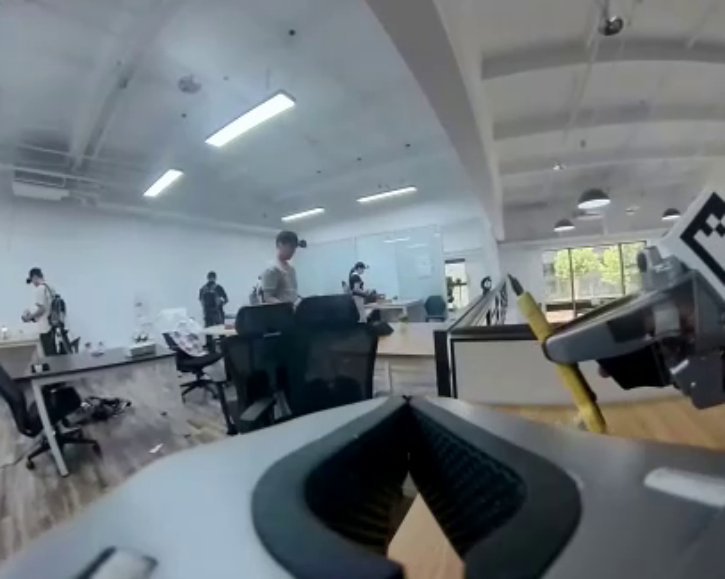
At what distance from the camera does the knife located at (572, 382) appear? The depth is 6.5 inches.
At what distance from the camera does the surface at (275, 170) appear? The depth is 205.4 inches.
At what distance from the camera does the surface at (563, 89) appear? The depth is 101.9 inches.
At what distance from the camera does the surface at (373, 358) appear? The depth is 56.3 inches.
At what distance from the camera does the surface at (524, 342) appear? The depth is 31.7 inches.
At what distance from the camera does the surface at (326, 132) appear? The depth is 160.1 inches.
